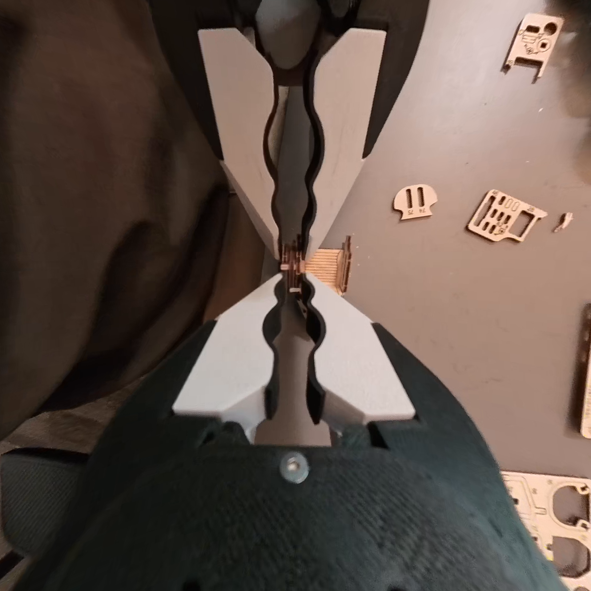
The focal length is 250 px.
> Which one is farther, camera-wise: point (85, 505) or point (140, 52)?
point (140, 52)
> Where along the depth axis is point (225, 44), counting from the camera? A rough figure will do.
0.09m
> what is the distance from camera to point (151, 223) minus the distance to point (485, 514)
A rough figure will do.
0.14m
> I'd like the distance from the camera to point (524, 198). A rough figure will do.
0.16m
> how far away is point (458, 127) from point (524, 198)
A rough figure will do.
0.06m
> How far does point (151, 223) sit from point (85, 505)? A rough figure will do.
0.18m
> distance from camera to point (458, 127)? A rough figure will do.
0.16m
